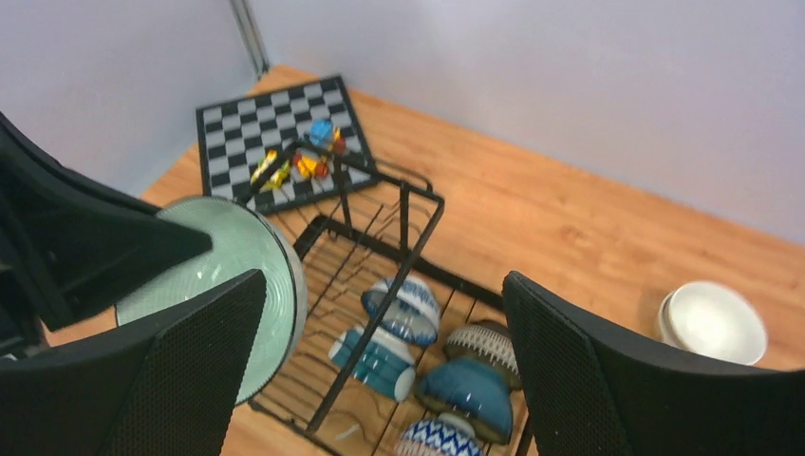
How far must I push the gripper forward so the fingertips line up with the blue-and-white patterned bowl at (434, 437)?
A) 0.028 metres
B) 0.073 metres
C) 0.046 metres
A)

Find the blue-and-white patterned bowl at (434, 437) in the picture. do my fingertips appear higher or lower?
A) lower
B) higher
B)

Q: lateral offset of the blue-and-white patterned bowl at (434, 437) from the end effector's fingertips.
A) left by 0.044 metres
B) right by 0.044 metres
B)

